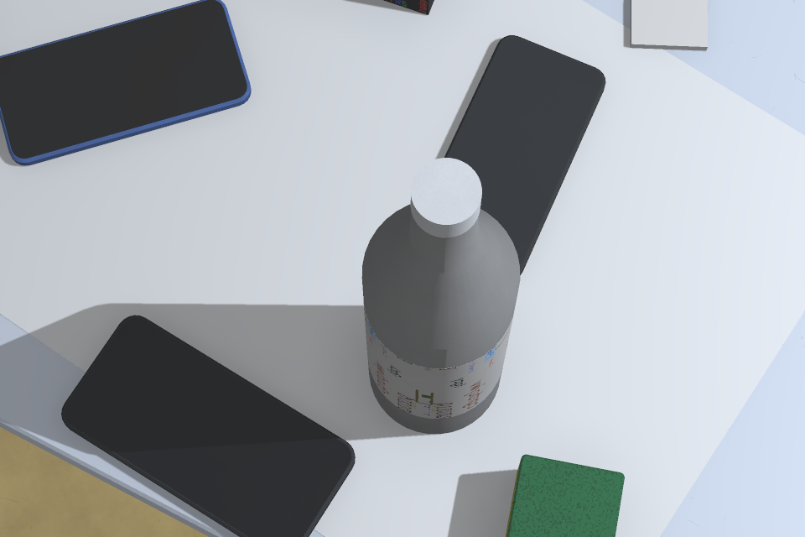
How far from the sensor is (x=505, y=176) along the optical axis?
1085 mm

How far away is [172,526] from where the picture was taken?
6.489ft

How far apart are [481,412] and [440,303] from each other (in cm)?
21.0

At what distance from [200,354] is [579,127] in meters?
0.26

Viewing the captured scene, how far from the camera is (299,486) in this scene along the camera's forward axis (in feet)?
3.38

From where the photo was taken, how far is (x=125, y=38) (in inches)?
43.78

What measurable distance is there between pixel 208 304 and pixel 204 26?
6.84 inches

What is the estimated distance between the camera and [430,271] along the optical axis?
2.717ft

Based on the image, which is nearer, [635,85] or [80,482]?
[635,85]

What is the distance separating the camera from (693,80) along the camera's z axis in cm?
111.2

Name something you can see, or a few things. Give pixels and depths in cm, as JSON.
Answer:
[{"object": "bottle", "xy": [438, 302], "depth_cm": 84.3}]

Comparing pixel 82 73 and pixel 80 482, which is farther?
pixel 80 482

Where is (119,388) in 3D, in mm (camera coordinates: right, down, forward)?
(-161, 69, 1046)

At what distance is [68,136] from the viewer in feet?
3.59

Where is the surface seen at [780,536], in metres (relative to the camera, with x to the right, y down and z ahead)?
(0.212, 0.150, 1.029)

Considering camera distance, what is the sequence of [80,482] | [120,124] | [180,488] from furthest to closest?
[80,482] > [120,124] > [180,488]

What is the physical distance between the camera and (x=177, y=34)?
1113 mm

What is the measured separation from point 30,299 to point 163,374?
0.307 feet
